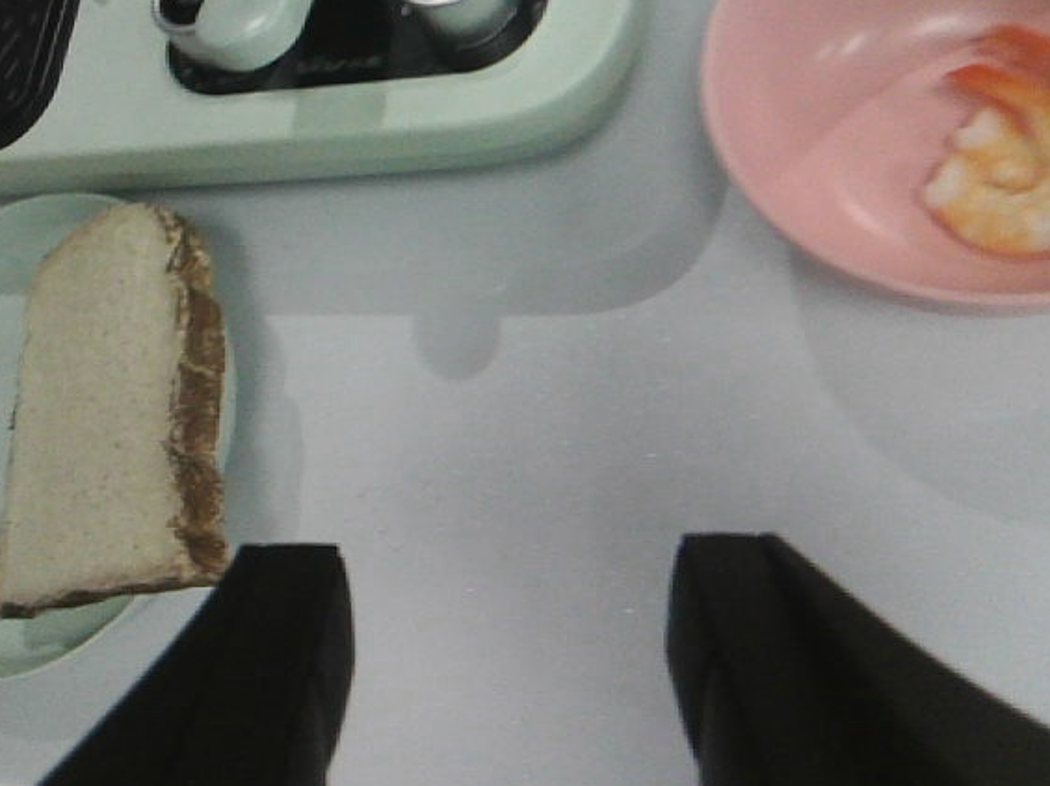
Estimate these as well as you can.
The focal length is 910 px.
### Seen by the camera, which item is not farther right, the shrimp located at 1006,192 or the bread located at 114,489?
the bread

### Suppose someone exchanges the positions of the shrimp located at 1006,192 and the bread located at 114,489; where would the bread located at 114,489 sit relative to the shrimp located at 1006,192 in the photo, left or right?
right

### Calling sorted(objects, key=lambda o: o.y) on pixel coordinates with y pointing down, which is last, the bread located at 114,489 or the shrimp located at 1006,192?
the bread

